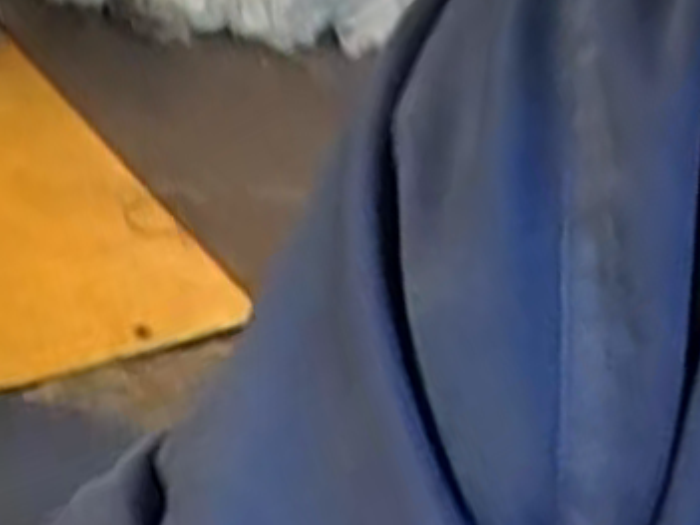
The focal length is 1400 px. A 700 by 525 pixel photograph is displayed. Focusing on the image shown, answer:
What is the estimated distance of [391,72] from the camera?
25.2 cm

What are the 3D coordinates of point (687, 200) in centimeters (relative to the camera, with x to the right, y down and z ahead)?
(5.0, -0.9, 21.0)

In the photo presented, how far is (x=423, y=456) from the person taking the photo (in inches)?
9.29

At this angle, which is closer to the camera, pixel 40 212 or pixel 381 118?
pixel 381 118

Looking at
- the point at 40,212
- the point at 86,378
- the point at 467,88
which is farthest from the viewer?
the point at 40,212

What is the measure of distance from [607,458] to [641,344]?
19 millimetres

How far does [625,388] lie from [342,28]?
4.841 ft

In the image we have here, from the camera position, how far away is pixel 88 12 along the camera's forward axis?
1.63 meters

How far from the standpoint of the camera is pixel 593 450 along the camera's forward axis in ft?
0.72

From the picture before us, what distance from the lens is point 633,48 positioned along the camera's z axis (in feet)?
0.70

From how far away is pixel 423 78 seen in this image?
9.75 inches

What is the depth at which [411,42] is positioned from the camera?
25.2 centimetres

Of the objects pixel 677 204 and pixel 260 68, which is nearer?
pixel 677 204

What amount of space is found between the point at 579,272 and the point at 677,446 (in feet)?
0.10

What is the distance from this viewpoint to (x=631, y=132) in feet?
0.70

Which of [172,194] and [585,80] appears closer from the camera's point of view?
[585,80]

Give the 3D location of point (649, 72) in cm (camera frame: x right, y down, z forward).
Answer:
(4.4, -2.8, 21.0)

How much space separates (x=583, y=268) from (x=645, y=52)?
0.113 feet

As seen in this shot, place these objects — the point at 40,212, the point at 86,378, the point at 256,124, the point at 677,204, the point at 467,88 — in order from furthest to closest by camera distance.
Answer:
the point at 256,124, the point at 40,212, the point at 86,378, the point at 467,88, the point at 677,204

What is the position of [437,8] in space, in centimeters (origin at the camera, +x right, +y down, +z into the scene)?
(1.6, -4.6, 25.3)

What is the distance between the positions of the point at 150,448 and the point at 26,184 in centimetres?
119.8

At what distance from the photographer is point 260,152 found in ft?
5.08

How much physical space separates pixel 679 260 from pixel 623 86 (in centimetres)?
2.7
